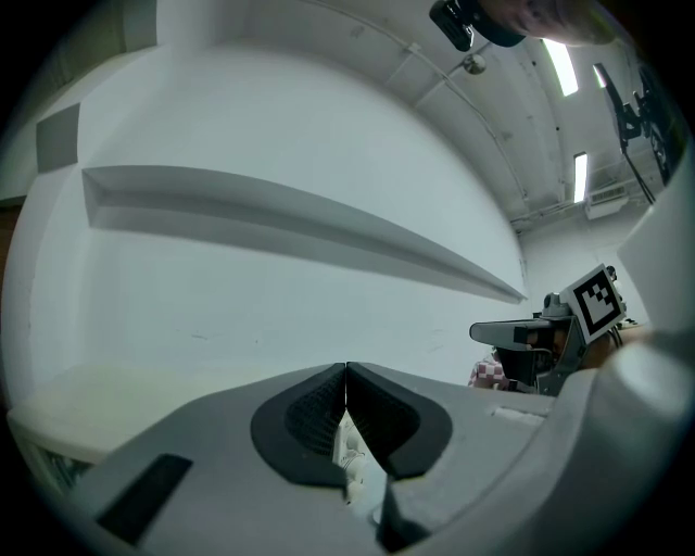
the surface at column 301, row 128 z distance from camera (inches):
18.5
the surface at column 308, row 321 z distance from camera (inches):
20.9
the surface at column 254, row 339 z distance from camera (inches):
17.5
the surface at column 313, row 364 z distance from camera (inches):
19.9
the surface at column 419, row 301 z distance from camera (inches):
31.5
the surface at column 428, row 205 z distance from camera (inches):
28.9
